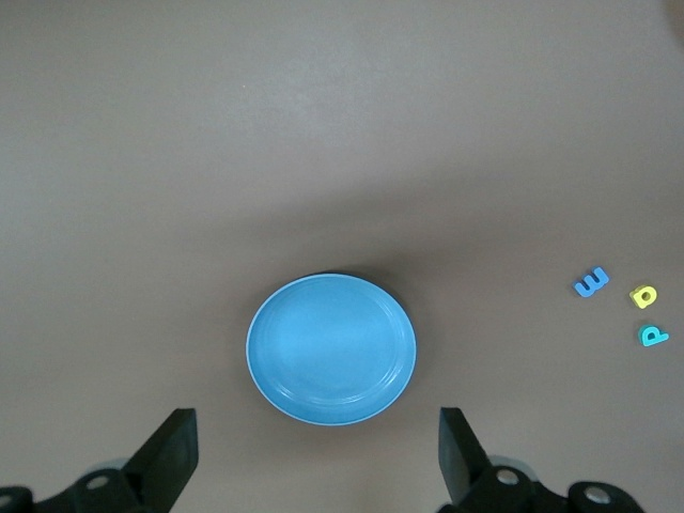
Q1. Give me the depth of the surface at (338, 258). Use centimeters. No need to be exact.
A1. I'd estimate 48 centimeters.

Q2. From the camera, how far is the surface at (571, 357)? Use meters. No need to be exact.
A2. The depth is 0.52 meters.

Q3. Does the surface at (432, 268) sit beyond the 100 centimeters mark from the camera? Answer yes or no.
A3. no

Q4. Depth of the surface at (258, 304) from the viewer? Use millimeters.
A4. Looks like 489 millimeters.

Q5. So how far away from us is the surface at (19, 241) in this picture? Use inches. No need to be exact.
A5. 18 inches or so.

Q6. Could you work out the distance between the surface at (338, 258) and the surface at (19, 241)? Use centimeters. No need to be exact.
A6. ~36 centimeters

